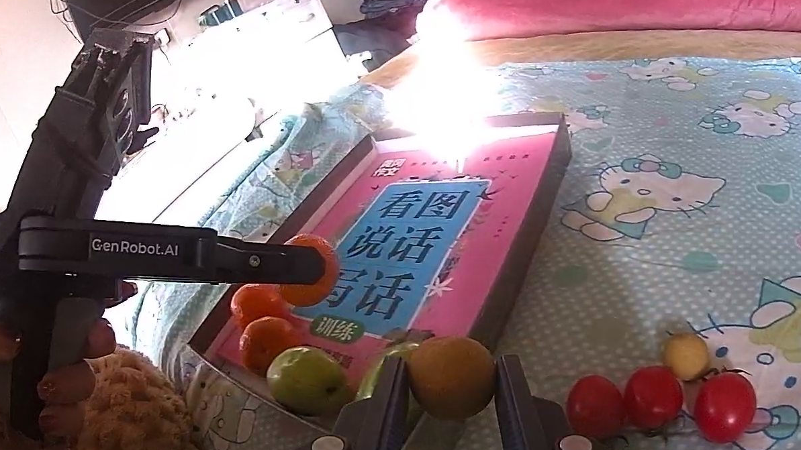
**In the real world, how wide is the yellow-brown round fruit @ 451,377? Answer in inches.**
0.9 in

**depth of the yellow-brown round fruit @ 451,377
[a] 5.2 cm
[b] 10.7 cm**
b

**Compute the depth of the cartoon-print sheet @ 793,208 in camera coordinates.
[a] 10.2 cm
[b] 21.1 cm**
b

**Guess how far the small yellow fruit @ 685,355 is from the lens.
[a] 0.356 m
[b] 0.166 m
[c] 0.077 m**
b

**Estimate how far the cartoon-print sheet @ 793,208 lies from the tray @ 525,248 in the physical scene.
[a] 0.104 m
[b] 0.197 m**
b

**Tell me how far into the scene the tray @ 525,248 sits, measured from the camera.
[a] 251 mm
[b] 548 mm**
a

